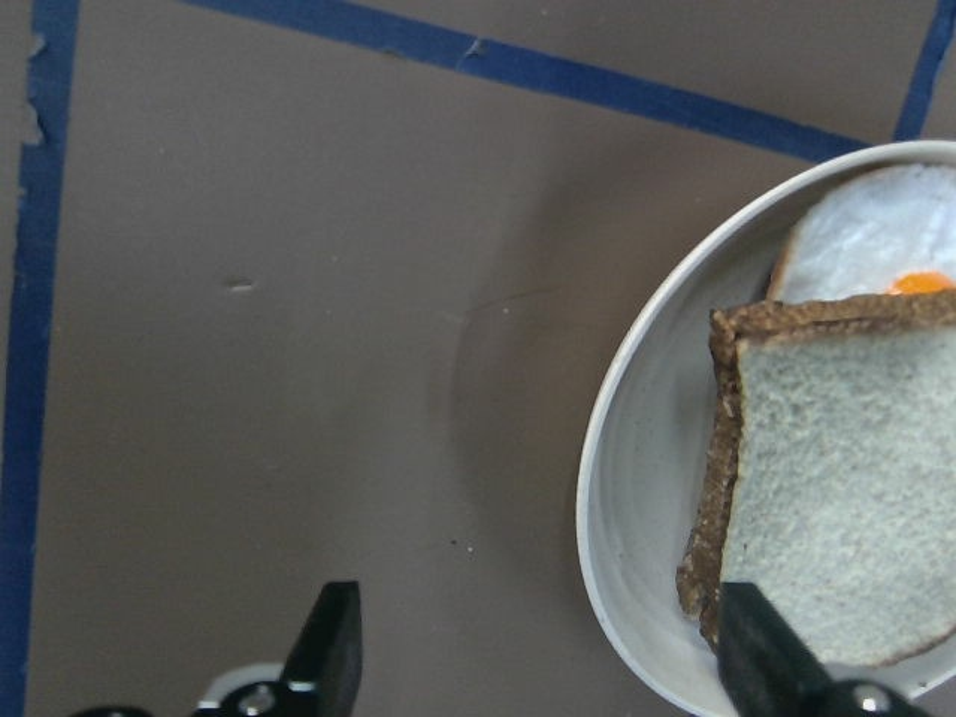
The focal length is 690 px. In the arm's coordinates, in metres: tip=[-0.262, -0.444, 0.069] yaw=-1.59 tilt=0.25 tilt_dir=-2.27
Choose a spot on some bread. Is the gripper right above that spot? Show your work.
Bread: at (828, 508)
Where the gripper would land: (483, 489)
Offset right in the picture ≈ 0.095 m
Offset up in the picture ≈ 0.001 m
Picture right, in the arm's axes = (cos(yaw), sin(yaw)) = (cos(-1.59), sin(-1.59)) = (-0.019, -1.000)
Picture up, in the arm's axes = (-sin(yaw), cos(yaw)) = (1.000, -0.019)
Move = offset right × picture right + offset up × picture up = 0.095 × (-0.019, -1.000) + 0.001 × (1.000, -0.019) = (-0.001, -0.095) m
New position = tip + move = (-0.262, -0.444) + (-0.001, -0.095) = (-0.263, -0.539) m
Distance to move = √((-0.001)² + (-0.095)²) = 0.095 m
Lined up (within 0.02 m)? 0.095 ≥ 0.02, so no
